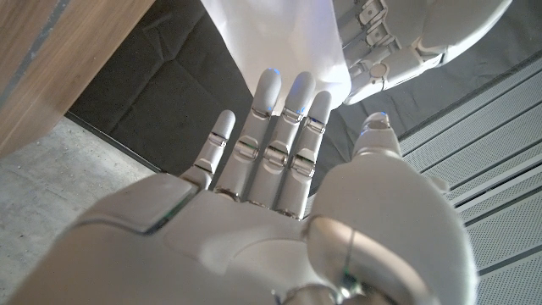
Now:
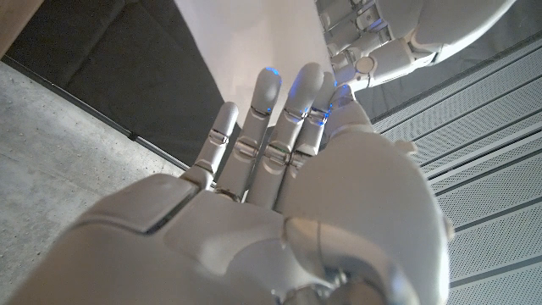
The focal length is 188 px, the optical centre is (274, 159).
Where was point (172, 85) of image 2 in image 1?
[199, 124]
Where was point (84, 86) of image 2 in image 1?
[125, 131]
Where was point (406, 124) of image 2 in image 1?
[426, 147]
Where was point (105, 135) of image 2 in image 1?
[138, 173]
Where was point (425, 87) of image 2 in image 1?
[442, 105]
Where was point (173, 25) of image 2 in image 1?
[201, 74]
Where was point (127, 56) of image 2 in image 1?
[162, 102]
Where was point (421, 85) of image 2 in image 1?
[437, 103]
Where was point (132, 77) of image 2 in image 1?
[165, 120]
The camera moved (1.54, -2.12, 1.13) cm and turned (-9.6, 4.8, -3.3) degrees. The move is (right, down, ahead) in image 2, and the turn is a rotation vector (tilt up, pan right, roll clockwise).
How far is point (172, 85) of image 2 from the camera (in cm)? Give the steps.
Match in image 1: (199, 124)
Lens distortion: small, but non-square pixels can throw off triangulation
Depth: about 60.3 cm
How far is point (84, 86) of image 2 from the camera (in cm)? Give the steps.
Match in image 1: (125, 131)
Lens distortion: small, but non-square pixels can throw off triangulation
Depth: about 57.2 cm
